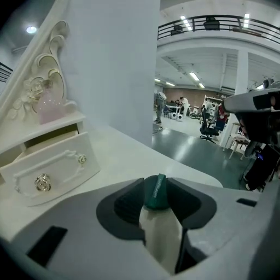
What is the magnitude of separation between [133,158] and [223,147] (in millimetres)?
3040

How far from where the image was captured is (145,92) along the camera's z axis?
46.9 centimetres

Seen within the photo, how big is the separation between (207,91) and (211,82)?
2.197 ft

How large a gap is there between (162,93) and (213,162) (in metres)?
3.33

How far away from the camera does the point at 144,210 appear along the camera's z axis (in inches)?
3.46

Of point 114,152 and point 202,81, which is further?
point 202,81

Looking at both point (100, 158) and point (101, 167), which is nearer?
point (101, 167)

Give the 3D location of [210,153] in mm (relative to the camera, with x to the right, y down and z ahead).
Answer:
(1790, 373, 1631)

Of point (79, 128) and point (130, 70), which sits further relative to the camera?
point (130, 70)

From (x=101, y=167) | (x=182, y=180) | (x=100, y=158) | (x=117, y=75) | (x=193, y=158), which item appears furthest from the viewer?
(x=193, y=158)

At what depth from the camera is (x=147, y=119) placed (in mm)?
564

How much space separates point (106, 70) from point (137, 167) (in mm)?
394

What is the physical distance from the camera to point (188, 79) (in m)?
3.64

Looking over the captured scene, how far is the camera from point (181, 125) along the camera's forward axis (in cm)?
356.0

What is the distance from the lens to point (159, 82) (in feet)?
13.77

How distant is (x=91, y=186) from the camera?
118 millimetres

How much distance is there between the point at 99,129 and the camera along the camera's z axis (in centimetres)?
34.5

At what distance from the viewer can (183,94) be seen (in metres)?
4.51

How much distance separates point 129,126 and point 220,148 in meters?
2.82

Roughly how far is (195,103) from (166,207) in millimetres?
6019

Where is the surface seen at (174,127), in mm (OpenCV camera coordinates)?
(1436, -527, 3262)

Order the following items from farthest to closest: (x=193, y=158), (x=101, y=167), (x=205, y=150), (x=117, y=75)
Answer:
1. (x=205, y=150)
2. (x=193, y=158)
3. (x=117, y=75)
4. (x=101, y=167)

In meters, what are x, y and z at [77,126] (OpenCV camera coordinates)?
(-0.158, -0.034, 0.186)
